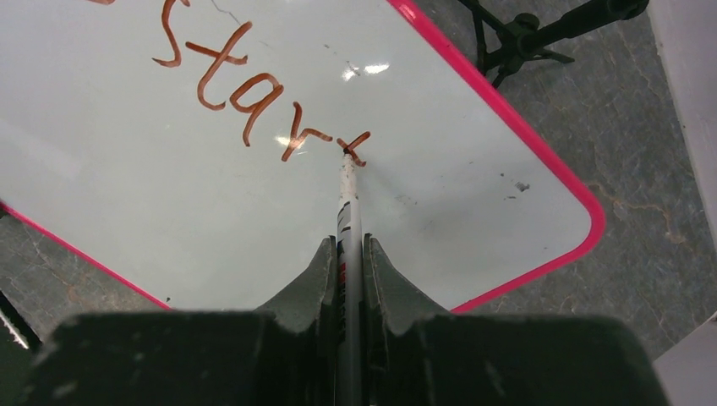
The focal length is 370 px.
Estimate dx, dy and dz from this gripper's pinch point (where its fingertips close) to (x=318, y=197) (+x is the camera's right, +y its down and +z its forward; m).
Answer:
(-0.019, -0.021, 0.051)

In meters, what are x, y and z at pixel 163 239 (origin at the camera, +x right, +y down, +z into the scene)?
(-0.135, 0.025, 0.254)

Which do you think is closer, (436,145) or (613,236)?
(436,145)

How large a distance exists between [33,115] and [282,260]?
6.68 inches

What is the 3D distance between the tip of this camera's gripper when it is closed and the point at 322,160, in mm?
56

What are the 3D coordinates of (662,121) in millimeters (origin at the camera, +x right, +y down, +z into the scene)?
(368, -100, 436)

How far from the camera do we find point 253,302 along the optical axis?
0.275m

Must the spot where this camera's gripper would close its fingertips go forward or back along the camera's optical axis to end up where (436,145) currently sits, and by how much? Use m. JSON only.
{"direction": "forward", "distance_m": 0.019}

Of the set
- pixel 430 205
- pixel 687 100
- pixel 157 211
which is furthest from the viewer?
pixel 687 100

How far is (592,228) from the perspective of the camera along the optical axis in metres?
0.175

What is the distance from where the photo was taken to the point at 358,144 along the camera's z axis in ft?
0.578

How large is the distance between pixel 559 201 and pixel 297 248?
0.481 ft

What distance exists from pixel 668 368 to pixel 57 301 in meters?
0.707

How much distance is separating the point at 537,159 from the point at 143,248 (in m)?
0.263

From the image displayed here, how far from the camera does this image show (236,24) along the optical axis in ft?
0.510

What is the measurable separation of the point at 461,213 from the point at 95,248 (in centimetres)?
27.2

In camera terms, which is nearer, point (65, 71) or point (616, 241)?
point (65, 71)

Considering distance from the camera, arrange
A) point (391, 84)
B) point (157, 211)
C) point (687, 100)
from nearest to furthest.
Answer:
point (391, 84) < point (157, 211) < point (687, 100)

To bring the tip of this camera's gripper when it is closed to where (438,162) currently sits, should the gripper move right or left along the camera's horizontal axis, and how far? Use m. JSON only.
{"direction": "right", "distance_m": 0.040}

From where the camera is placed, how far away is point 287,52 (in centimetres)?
15.8

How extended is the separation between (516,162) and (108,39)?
0.200 meters

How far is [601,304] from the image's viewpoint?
17.65 inches

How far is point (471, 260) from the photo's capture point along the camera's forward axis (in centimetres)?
20.2

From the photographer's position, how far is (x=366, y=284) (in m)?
0.094

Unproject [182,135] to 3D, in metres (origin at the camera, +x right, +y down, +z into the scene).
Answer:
(-0.094, -0.037, 0.196)

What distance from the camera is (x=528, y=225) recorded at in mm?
182

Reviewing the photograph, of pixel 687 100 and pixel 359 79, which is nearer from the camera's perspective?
pixel 359 79
